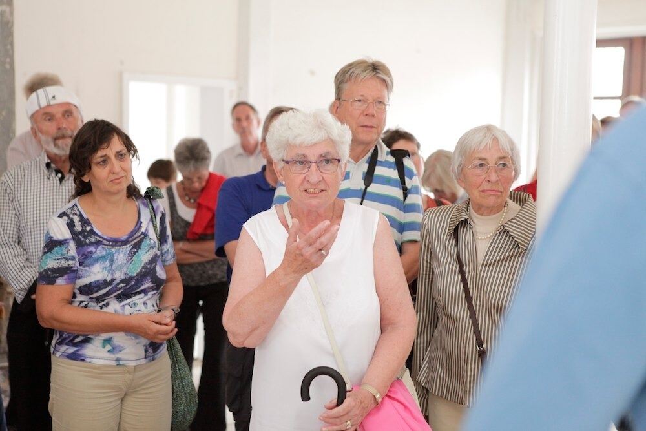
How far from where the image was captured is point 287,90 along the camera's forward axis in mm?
9594

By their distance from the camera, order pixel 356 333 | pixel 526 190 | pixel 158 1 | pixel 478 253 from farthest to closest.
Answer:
pixel 158 1 > pixel 526 190 > pixel 478 253 > pixel 356 333

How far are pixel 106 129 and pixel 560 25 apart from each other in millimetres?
2008

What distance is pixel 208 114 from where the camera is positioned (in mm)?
9398

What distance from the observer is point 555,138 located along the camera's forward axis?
2.43 m

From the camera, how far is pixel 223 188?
365cm

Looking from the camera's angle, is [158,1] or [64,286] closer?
[64,286]

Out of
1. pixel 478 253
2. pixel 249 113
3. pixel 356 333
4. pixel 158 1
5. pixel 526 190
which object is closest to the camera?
pixel 356 333

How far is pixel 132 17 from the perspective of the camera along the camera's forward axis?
8.49m

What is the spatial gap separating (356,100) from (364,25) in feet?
24.0

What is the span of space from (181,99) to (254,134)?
4.49 metres

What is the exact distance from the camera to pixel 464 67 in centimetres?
1102

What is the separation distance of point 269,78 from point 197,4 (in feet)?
4.23

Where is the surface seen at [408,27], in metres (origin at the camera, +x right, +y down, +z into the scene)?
(1.25, -2.74, 10.58)

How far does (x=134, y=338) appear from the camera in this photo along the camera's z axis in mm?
3172

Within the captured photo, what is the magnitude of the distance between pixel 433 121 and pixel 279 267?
8967mm

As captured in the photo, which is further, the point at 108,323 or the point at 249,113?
the point at 249,113

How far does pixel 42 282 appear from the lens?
3.06 meters

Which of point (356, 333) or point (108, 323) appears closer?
point (356, 333)

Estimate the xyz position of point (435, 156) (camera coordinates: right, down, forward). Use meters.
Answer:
(0.81, -0.43, 5.20)

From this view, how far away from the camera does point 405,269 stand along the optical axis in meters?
3.24

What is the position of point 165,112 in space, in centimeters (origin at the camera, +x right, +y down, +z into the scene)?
(-242, -159, 1113)

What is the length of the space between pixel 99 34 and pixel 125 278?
5894 mm
